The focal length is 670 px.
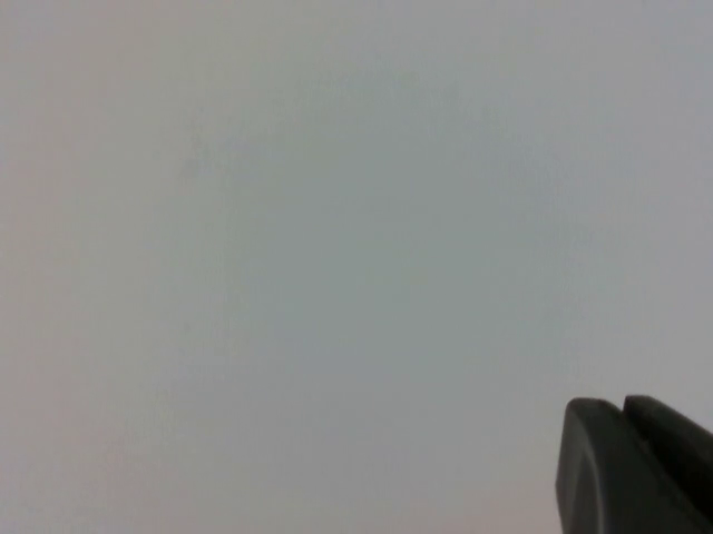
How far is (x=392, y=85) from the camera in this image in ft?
1.223

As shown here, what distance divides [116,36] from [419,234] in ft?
0.655

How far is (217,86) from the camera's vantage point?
37.4 centimetres

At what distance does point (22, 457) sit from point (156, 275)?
0.135 m

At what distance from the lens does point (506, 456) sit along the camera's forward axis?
39.6 cm

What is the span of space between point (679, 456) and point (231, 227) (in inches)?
12.50

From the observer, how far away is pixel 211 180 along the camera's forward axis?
0.380 m

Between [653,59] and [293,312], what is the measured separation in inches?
9.58

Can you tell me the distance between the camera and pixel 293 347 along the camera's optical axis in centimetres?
39.0

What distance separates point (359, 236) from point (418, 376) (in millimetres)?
89

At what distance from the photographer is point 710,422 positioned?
15.49 inches

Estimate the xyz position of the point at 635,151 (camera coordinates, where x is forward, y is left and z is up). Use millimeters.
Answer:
(377, -157, 69)

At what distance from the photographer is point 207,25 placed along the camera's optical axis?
0.371 meters

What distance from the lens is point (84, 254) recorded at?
1.265 ft

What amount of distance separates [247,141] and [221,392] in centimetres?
14.5

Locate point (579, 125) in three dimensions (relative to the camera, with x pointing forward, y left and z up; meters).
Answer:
(0.375, -0.126, 0.084)

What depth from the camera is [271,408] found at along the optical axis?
0.394 metres

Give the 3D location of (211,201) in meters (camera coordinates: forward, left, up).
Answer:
(0.382, 0.080, 0.042)
